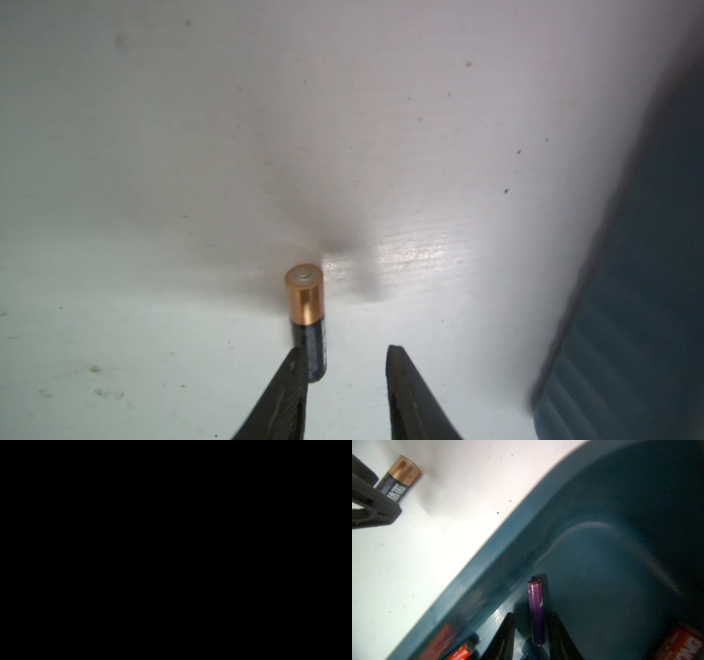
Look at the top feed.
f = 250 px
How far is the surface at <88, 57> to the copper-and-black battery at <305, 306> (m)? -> Best guess: 0.090 m.
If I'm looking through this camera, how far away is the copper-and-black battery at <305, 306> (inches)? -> 3.6 in.
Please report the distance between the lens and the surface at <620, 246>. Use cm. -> That's 9.7 cm.
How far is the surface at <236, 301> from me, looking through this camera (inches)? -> It's about 3.9 in away.
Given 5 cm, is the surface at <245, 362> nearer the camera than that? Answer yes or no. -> No
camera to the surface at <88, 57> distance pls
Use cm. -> Roughly 6.3 cm.
